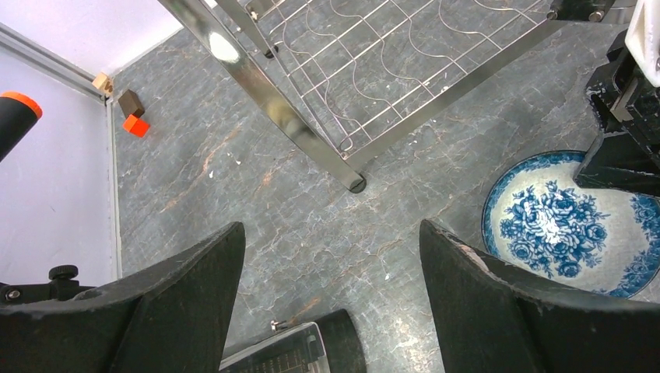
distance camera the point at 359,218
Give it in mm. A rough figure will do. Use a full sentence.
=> From the lens, the point at 359,218 is about 378 millimeters away.
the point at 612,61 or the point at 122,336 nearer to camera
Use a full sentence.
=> Of the point at 612,61 and the point at 122,336, the shallower in depth is the point at 122,336.
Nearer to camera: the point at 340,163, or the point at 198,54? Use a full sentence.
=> In the comparison between the point at 340,163 and the point at 198,54, the closer to the camera is the point at 340,163.
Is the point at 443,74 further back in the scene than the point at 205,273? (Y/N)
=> Y
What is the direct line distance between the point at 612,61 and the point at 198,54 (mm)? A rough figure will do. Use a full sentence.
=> Taking depth into account, the point at 612,61 and the point at 198,54 are 568 millimeters apart.
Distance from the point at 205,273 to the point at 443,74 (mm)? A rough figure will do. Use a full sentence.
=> The point at 443,74 and the point at 205,273 are 367 millimeters apart.
